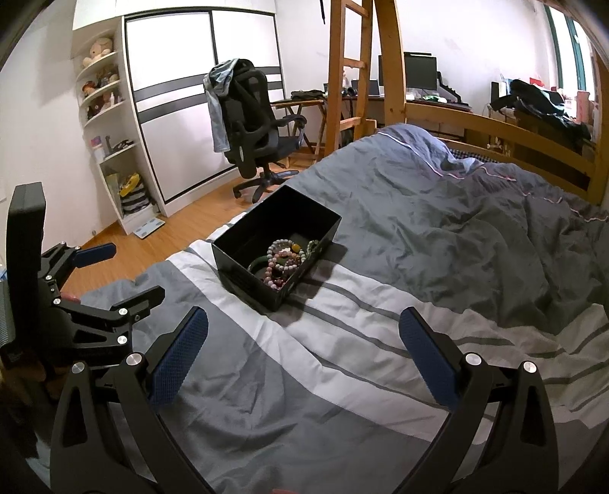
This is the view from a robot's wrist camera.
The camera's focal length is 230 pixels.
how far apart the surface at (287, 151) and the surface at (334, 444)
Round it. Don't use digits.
One hundred seventy centimetres
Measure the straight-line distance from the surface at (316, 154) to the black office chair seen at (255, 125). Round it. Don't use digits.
Eighty-seven centimetres
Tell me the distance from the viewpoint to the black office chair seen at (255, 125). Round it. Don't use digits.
One hundred forty-one centimetres
